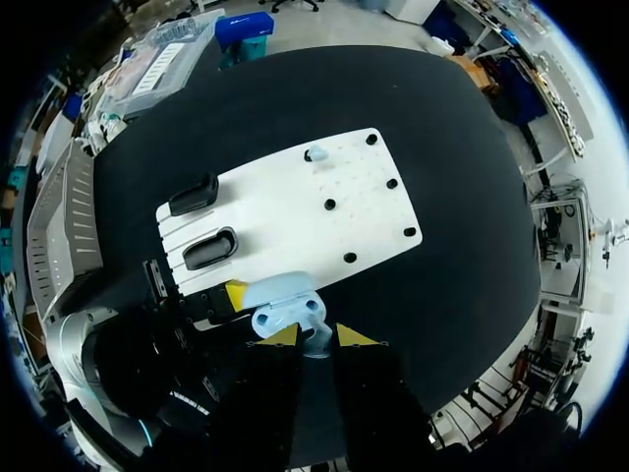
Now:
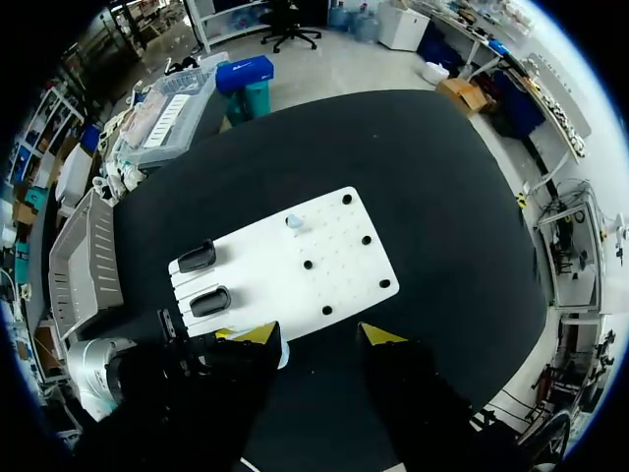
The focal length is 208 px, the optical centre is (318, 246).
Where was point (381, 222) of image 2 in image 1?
[405, 169]
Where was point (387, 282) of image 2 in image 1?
[413, 230]
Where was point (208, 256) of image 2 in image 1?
[208, 194]
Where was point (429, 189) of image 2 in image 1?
[449, 145]
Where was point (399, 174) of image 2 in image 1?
[420, 125]
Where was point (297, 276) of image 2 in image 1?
[317, 218]
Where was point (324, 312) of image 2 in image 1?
[347, 259]
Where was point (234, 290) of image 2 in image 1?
[240, 234]
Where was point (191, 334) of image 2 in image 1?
[186, 293]
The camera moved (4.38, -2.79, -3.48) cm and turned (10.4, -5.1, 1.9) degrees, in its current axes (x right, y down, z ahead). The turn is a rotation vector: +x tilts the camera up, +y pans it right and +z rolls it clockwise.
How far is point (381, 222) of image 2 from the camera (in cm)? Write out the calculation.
Match in image 1: (405, 169)
Lens distortion: too large to triangulate
Depth ≈ 28.0 cm
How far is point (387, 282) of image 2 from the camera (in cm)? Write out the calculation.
Match in image 1: (413, 230)
Lens distortion: too large to triangulate
Depth ≈ 24.9 cm
